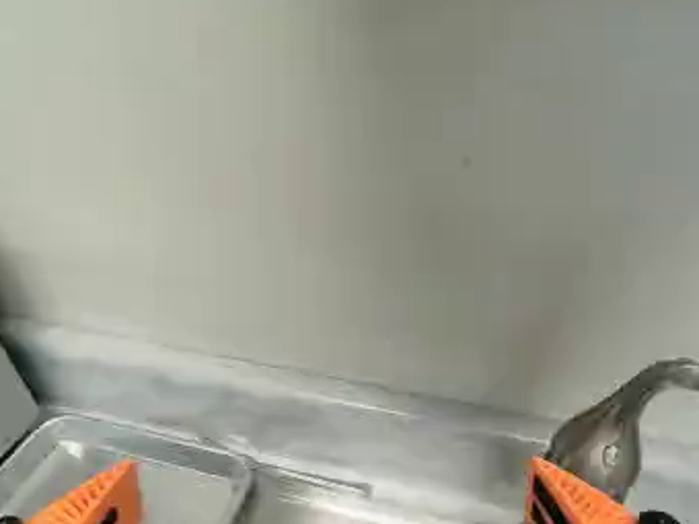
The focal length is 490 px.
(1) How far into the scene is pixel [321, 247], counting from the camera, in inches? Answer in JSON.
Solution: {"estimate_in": 13.8}
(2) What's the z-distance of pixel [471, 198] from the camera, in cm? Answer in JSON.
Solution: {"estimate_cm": 31.0}
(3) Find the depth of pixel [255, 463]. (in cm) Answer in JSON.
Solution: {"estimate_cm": 42.7}
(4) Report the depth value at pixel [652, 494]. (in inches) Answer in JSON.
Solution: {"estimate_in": 14.0}
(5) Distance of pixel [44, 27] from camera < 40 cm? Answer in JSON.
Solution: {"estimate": true}
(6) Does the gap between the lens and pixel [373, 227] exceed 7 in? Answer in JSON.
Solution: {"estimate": true}
